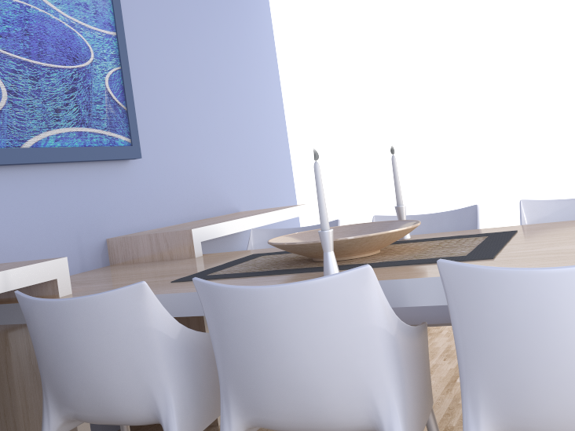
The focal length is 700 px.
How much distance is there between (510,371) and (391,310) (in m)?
0.28

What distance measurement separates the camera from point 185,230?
2960 millimetres

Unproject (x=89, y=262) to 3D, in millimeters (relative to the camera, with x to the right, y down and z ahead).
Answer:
(-864, 206, 3024)

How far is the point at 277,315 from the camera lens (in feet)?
4.91

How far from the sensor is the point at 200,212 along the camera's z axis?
3.90 meters

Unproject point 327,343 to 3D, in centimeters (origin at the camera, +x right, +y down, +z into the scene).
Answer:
(8, 27, 149)

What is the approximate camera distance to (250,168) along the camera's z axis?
14.8 ft

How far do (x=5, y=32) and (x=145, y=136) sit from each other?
3.28 ft

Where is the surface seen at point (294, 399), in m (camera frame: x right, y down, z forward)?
(0.01, 0.40, 1.55)

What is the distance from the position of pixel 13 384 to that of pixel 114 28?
171cm

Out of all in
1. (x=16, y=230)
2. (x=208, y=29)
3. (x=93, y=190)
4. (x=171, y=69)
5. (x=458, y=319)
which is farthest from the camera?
(x=208, y=29)

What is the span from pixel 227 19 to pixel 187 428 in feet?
10.5

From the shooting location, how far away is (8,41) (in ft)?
8.58

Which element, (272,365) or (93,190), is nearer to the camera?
(272,365)

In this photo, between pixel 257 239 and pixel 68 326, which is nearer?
pixel 68 326

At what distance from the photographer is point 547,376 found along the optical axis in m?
1.32

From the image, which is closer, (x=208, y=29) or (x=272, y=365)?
(x=272, y=365)

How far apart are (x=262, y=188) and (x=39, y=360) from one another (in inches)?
112

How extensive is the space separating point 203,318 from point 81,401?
1163mm

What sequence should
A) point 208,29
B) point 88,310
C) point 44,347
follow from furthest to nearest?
point 208,29 > point 44,347 > point 88,310

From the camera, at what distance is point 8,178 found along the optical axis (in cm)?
265

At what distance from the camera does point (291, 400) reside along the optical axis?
156 cm

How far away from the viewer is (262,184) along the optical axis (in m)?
4.64
